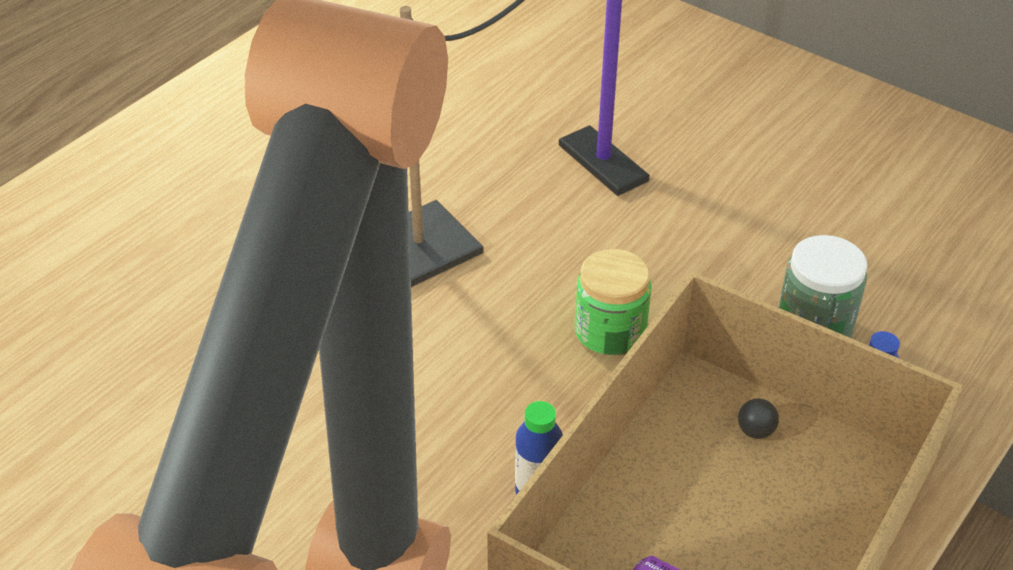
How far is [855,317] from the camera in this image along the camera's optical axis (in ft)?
4.922

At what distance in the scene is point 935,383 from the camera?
1348 millimetres

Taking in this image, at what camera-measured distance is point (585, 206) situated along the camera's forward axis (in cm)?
170.8

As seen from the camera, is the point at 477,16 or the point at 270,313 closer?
the point at 270,313

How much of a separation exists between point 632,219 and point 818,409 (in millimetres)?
362

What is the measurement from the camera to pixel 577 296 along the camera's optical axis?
1.502 m

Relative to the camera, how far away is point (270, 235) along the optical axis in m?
0.782

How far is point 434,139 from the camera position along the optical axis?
1803 millimetres

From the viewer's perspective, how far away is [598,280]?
4.841 feet

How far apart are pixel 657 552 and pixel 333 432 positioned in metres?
0.459

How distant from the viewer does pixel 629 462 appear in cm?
141.5

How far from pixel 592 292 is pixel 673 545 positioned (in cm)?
28.9

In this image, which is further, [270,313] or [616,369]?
[616,369]

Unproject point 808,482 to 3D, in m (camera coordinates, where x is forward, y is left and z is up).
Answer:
(1.397, -0.312, -0.204)

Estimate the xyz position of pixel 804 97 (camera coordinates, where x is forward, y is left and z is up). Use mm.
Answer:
(1872, -413, 260)

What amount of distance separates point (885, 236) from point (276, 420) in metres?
1.081

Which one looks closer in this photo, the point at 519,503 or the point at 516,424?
the point at 519,503

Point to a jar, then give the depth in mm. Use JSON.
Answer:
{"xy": [825, 283], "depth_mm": 1446}
